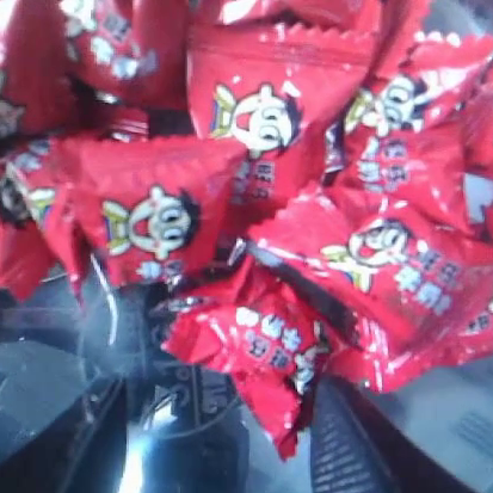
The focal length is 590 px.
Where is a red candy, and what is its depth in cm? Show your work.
Location: (270, 86)
Endpoints: (281, 26), (293, 196)
Span in the image = √((293 − 281)² + (196 − 26)²) = 170 px
Physical span ≈ 2.9 cm
Depth = focal length × physical span ÷ span in the image = 590 × 2.9 ÷ 170 = 10.1 cm
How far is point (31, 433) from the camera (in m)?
0.13
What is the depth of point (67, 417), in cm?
9.6
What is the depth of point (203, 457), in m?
0.13
